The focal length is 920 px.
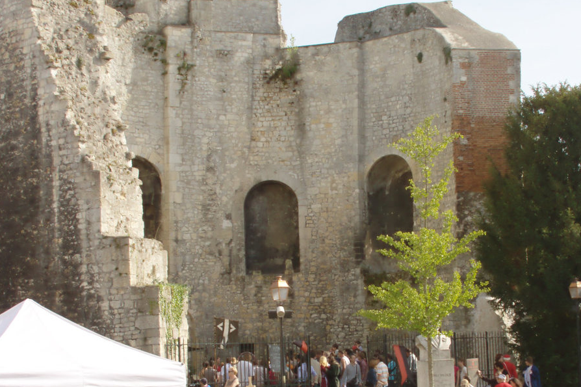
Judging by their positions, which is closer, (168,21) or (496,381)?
(496,381)

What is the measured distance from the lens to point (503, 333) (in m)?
24.0

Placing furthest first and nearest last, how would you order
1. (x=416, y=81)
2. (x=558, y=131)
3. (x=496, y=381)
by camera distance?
(x=416, y=81) → (x=558, y=131) → (x=496, y=381)

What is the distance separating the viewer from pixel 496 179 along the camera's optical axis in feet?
77.9

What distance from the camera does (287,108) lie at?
1135 inches

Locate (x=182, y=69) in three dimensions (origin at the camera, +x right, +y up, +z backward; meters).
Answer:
(-3.19, 3.67, -28.29)

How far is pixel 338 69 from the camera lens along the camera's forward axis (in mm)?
28627

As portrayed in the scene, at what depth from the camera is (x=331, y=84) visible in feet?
93.9

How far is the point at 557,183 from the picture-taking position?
72.6 feet

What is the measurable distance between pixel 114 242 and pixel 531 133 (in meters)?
10.7

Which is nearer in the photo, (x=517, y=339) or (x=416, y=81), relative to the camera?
(x=517, y=339)

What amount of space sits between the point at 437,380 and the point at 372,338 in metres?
11.9

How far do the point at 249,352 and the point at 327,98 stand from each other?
334 inches

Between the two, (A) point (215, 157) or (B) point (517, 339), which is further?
(A) point (215, 157)

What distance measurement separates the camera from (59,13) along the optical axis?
2190 centimetres

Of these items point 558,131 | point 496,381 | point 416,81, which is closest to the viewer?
point 496,381

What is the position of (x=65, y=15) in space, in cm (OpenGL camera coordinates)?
(-512, 405, -2203)

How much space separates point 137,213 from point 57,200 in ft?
6.07

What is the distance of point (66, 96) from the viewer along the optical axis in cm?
2093

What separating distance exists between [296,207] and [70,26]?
971 centimetres

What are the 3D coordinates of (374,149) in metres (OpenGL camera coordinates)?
(2.56, 1.32, -28.07)

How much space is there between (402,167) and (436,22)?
4520 millimetres

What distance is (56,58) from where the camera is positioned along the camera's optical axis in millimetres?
21262
